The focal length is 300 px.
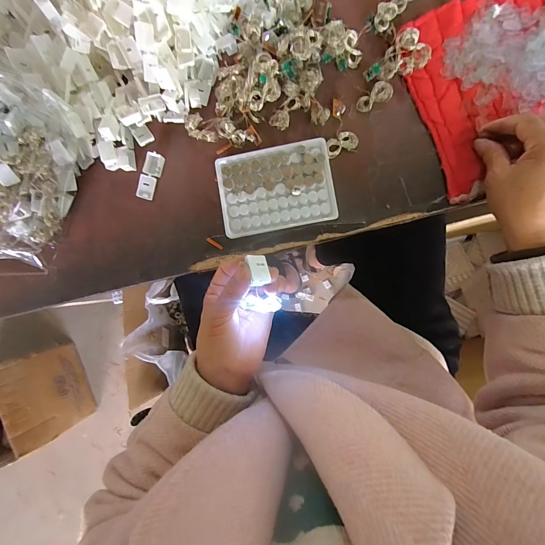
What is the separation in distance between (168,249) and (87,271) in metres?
0.11

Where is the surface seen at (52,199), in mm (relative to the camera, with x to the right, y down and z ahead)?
(-250, -84, 341)

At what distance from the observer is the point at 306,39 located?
0.32 metres

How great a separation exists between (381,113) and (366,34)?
0.10m

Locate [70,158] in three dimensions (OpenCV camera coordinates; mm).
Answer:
(-230, -130, 342)

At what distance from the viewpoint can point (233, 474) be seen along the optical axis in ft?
0.74

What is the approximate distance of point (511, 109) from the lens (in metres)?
0.33

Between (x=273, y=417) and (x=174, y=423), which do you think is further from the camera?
(x=174, y=423)

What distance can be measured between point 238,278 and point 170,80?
24.9cm

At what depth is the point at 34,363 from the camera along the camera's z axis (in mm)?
933

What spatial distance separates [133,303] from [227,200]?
62.1 centimetres

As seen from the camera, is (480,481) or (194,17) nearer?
(480,481)

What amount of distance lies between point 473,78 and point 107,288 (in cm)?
49.4

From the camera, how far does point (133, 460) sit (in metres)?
0.31

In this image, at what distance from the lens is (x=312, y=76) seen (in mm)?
332

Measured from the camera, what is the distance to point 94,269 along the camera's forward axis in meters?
0.38

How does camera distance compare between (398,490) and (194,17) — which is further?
(194,17)

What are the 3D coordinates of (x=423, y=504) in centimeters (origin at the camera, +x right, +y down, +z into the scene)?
(7.8, 12.0, 16.0)

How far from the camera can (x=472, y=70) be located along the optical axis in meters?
0.34

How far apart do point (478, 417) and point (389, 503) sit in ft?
0.81

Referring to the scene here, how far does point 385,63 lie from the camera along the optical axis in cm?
34.5

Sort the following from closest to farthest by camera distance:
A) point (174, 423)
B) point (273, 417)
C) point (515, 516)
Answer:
point (515, 516) → point (273, 417) → point (174, 423)

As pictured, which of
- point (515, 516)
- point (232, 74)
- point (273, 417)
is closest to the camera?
point (515, 516)
